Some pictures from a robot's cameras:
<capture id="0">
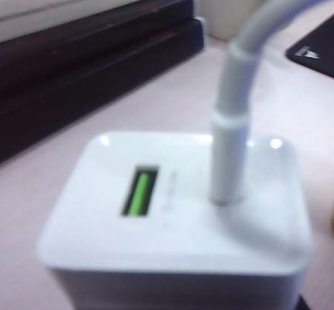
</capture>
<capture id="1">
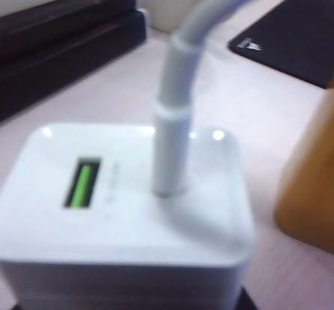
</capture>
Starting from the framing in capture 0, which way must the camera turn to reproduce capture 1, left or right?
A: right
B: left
A: right
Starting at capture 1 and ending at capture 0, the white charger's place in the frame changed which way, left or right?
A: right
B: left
A: right
